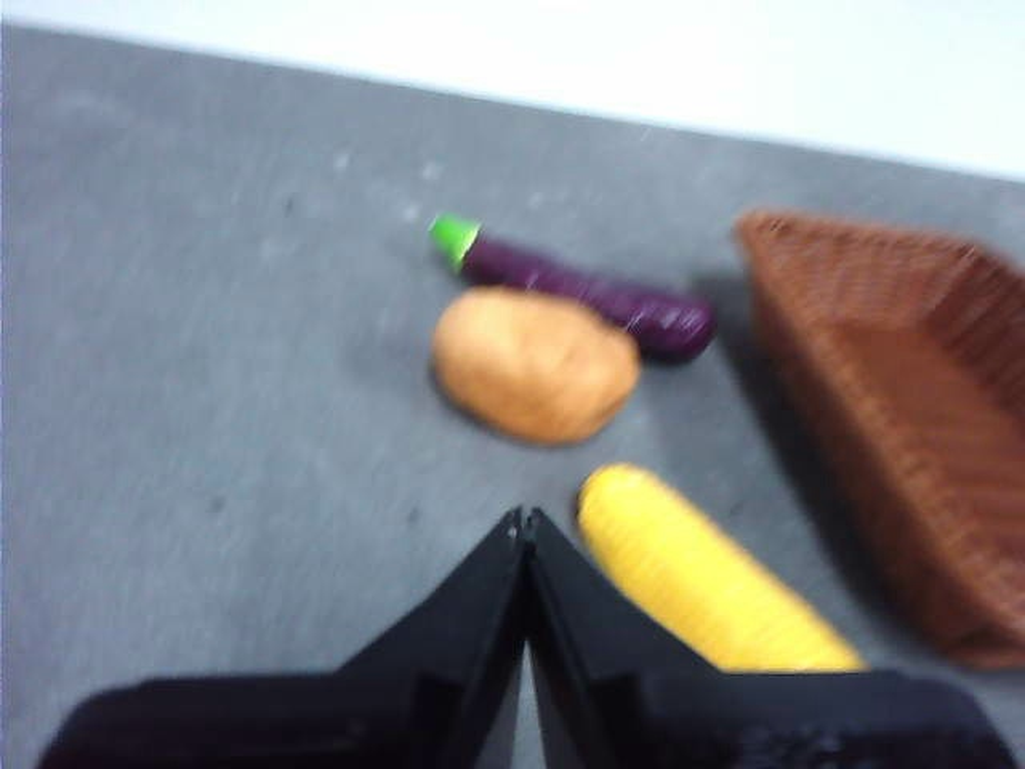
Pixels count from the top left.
Prompt: Measured from the camera's view, what's the offset of the potato at x=535, y=364 from the brown wicker basket at x=891, y=329 in left/right, up/down and forward/back? (Unit: centimeters)
Response: left by 24.3 cm, then down by 2.9 cm, then back by 19.0 cm

Prompt: Across the image, toward the brown wicker basket at x=891, y=329, which way does the eggplant need to go? Left or right?
Response: right

Prompt: Would you say the potato is wider than 4.1 cm? Answer yes or no.
Response: yes

